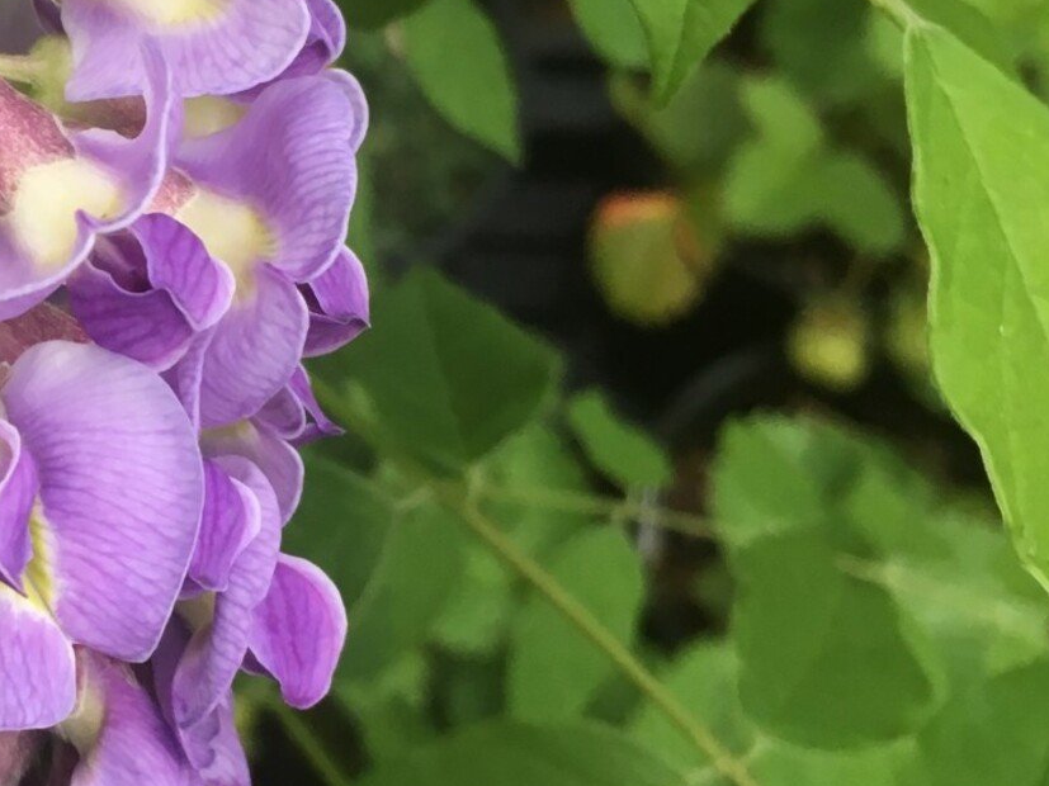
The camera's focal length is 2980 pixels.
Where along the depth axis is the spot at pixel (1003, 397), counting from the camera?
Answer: About 19.4 cm
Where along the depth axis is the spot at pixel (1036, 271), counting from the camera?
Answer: About 19.9 cm
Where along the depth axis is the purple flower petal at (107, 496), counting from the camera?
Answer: About 16.6 cm
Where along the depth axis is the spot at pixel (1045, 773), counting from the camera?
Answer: About 28.0 cm
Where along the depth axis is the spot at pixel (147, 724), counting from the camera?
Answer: About 17.8 cm
